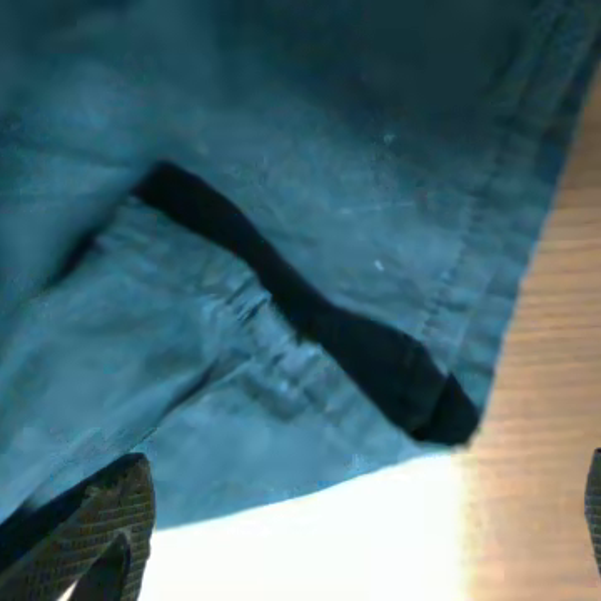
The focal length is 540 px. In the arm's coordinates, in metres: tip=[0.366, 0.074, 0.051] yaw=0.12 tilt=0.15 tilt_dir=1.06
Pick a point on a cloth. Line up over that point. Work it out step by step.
Cloth: pixel (194, 201)
Going straight down, the gripper lands at: (347, 353)
Error right in the image ~ -0.039 m
Error up in the image ~ 0.043 m
Image right, in the arm's axes = (cos(yaw), sin(yaw)) = (cos(0.12), sin(0.12)) = (0.993, 0.120)
Image up, in the arm's axes = (-sin(yaw), cos(yaw)) = (-0.120, 0.993)
Move = error right * image right + error up * image up = -0.039 * (0.993, 0.120) + 0.043 * (-0.120, 0.993) = (-0.044, 0.038) m
Target = tip + move = (0.366, 0.074) + (-0.044, 0.038) = (0.322, 0.112) m
Length of the move = sqrt((-0.044)**2 + 0.038**2) = 0.058 m
Lined up before the move (within 0.02 m)? 0.058 >= 0.02, so no
